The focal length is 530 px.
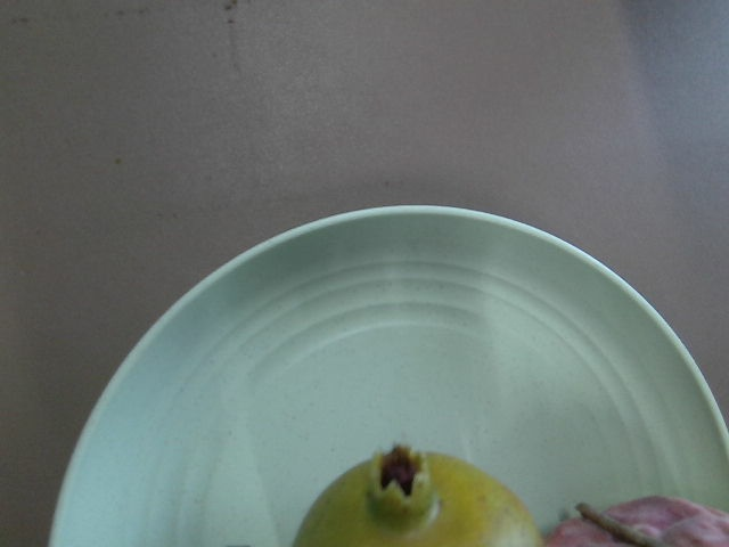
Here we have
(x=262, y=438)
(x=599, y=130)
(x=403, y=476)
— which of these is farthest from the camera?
(x=599, y=130)

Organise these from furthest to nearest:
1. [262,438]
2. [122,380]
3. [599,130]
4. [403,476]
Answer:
[599,130] → [262,438] → [122,380] → [403,476]

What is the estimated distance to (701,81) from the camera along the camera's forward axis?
235 mm

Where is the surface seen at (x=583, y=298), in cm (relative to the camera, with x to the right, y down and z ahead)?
(8.0, 1.0, 19.2)

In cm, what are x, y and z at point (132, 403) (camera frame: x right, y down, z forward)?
(-7.4, 4.2, 16.6)

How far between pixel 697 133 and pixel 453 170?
11.4cm

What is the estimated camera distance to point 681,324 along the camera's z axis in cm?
21.9

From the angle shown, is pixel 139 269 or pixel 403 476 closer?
pixel 403 476

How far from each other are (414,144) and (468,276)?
0.058 metres

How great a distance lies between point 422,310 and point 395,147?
66 mm

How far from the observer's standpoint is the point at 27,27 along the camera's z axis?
0.194 m

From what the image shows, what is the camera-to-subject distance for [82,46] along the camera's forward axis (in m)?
0.196

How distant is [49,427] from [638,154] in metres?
0.252

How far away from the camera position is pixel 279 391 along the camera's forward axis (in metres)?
0.187

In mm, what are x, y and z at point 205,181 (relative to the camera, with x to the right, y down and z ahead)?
(-60, -34, 197)

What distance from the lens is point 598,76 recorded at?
0.227 m

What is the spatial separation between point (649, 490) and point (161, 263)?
0.195m

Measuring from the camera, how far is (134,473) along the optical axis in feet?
0.549

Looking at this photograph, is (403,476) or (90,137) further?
(90,137)

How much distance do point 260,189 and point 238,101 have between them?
35mm

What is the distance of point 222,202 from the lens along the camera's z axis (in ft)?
0.647

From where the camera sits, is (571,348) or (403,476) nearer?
(403,476)

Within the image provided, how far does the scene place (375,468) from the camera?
0.143m
